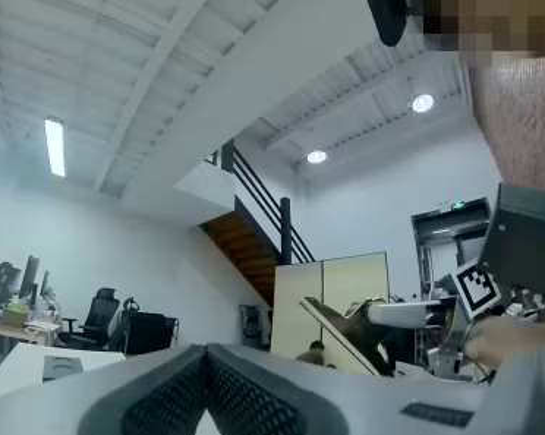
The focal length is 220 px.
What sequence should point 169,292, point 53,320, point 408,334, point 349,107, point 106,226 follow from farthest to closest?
1. point 349,107
2. point 169,292
3. point 106,226
4. point 53,320
5. point 408,334

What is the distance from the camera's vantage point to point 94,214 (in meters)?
3.26

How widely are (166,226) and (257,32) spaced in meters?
4.09

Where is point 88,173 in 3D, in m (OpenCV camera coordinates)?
(-3.283, -0.885, 3.107)

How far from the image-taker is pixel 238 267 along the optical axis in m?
5.83

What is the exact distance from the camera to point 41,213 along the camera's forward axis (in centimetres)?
245.0

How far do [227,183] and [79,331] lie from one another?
12.155ft

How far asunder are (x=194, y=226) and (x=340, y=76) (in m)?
5.58

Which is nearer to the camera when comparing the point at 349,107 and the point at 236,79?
the point at 236,79

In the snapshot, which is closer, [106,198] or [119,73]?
[119,73]

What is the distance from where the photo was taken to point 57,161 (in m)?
1.98

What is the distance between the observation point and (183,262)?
4.58 meters

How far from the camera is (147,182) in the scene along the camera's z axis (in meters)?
3.01

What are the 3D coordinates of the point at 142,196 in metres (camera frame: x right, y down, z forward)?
(-2.164, -0.381, 3.302)

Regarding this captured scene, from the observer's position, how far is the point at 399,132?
24.122 feet

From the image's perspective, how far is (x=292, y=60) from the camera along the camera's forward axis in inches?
56.87

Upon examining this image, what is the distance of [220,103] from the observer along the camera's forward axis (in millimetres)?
1866

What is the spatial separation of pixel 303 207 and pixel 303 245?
3300 mm

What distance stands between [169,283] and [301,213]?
18.687 feet

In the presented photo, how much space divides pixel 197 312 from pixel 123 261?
6.630 ft

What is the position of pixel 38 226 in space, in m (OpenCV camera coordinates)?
(-3.817, 0.087, 2.372)

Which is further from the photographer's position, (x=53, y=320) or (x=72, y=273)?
(x=72, y=273)

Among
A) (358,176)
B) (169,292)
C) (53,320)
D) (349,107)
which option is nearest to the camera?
(53,320)
